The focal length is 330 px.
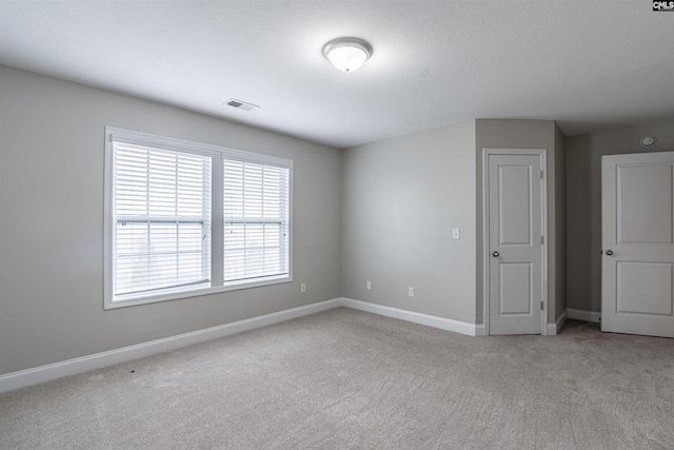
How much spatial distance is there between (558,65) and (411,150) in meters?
2.08

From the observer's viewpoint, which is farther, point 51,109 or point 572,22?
point 51,109

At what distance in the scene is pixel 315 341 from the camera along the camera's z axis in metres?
3.69

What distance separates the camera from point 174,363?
3.11 metres

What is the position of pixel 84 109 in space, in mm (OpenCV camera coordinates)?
(-2268, -1042, 2949)

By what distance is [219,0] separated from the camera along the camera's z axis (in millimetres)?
1854

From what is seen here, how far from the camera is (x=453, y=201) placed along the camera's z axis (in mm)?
4129

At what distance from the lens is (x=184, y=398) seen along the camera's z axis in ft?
8.08

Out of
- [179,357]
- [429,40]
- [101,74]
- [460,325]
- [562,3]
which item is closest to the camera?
[562,3]

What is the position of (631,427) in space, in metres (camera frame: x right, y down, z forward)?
(1.88, 1.29, 2.09)

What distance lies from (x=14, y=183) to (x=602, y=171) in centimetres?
605

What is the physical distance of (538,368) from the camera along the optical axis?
2.96 metres

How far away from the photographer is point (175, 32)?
2152 mm

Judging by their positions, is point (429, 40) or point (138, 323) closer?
point (429, 40)

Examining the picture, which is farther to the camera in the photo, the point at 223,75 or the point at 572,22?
the point at 223,75

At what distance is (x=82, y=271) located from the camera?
9.57ft

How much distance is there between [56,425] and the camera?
2.15 meters

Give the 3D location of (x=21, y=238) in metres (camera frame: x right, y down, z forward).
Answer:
(-2.53, 0.11, 2.63)

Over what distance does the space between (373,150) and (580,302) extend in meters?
3.67

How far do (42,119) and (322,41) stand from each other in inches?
95.7

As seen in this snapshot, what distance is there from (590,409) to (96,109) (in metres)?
4.68

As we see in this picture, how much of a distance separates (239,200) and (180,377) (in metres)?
2.09

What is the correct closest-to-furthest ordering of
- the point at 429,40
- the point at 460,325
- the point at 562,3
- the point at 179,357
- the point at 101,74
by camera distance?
the point at 562,3 → the point at 429,40 → the point at 101,74 → the point at 179,357 → the point at 460,325
